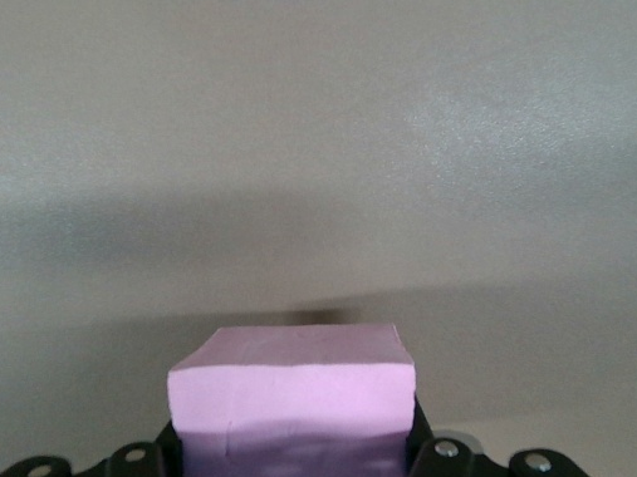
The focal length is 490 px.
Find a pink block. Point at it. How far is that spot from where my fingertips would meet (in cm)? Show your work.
Where the fingertips would meet: pixel (303, 399), depth ~ 16.4 cm
Pink block: pixel (292, 416), depth ~ 11.8 cm
Ahead = object depth - fingertip depth = 11.8 - 16.4 = -4.6 cm
Right of the fingertips ~ 0.0 cm
Down from the fingertips ~ -1.3 cm
Distance = sqrt(ahead**2 + right**2 + down**2) = sqrt((-4.6)**2 + 0.0**2 + (-1.3)**2) = 4.8 cm
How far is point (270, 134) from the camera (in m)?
0.207
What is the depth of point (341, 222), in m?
0.211
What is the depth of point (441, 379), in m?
0.219
